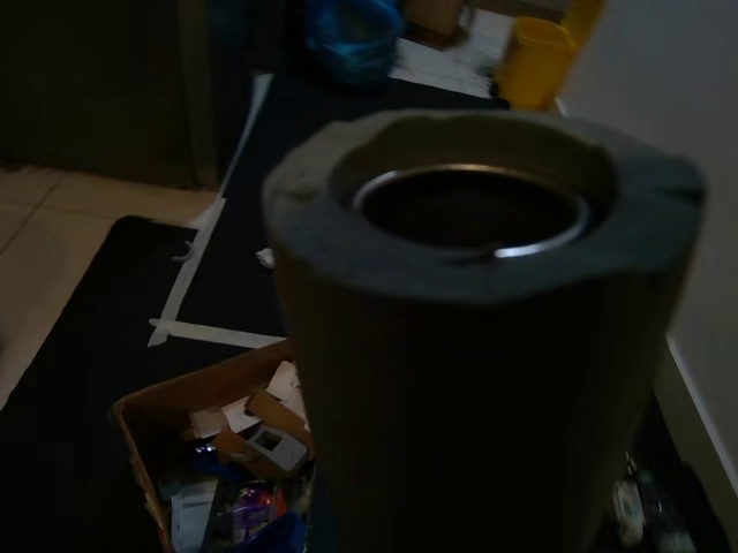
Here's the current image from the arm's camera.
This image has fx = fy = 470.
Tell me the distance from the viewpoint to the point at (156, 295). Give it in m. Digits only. 0.955
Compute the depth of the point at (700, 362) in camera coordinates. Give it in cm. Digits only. 94.4
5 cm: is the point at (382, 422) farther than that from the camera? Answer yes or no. yes
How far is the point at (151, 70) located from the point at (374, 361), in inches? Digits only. 40.9
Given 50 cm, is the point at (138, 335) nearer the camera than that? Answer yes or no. no
